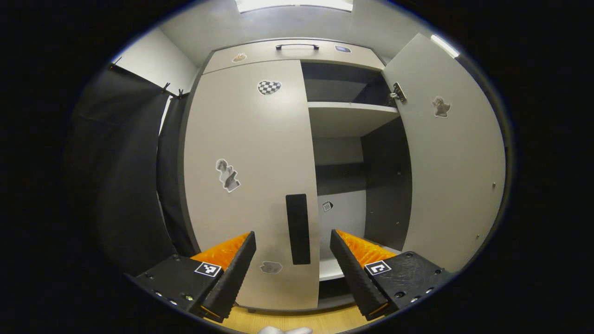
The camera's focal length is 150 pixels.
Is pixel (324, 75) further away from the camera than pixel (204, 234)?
yes
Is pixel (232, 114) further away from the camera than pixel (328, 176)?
no
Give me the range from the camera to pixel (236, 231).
0.229 m
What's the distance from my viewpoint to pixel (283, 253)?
0.234 m
